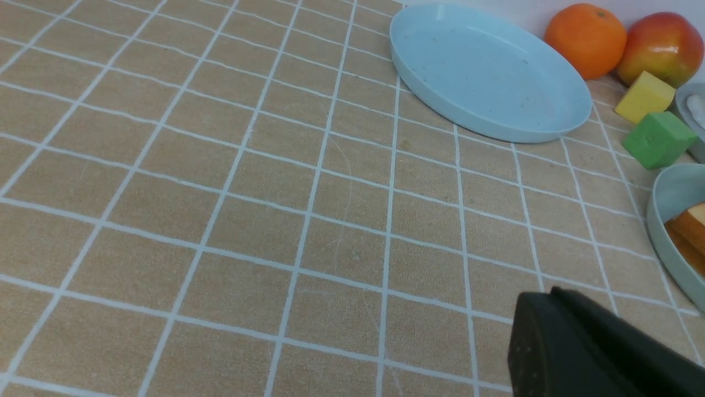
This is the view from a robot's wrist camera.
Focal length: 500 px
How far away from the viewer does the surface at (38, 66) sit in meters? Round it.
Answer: 0.30
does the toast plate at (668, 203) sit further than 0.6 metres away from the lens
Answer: No
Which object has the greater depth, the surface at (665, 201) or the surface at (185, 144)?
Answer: surface at (665, 201)
